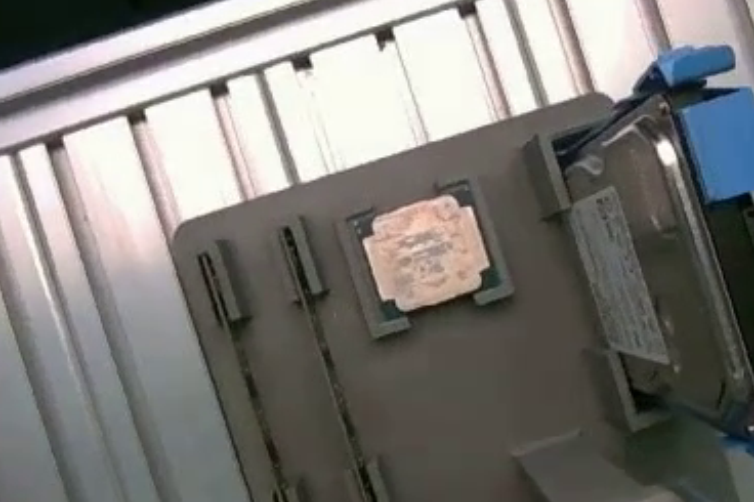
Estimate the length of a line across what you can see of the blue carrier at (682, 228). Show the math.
Physical size ≈ 11.1 cm
Endpoints: (639, 79), (746, 450)
Size in pixels = sqrt((746 - 639)^2 + (450 - 79)^2) = 386 px
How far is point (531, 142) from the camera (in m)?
0.334
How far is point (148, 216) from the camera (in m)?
0.368
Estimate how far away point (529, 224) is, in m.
0.359
